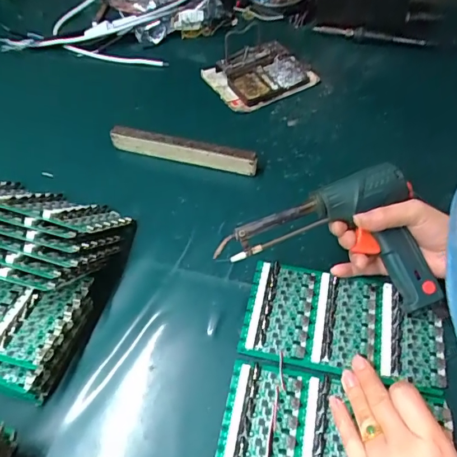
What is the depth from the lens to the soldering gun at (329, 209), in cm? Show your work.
Edge pixels: (213, 257), (424, 257)
True size across the view ≈ 20.5 cm
Size in the image = 424 − 213 = 211 px
Focal length ≈ 430 px
Distance = focal length × true size / size in the image = 430 × 20.5 / 211 = 41.8 cm
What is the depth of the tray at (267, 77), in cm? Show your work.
Edge pixels: (223, 101), (309, 65)
True size across the view ≈ 14.0 cm
Size in the image = √((309 − 223)² + (101 − 65)²) = 93 px
Distance = focal length × true size / size in the image = 430 × 14.0 / 93 = 64.7 cm
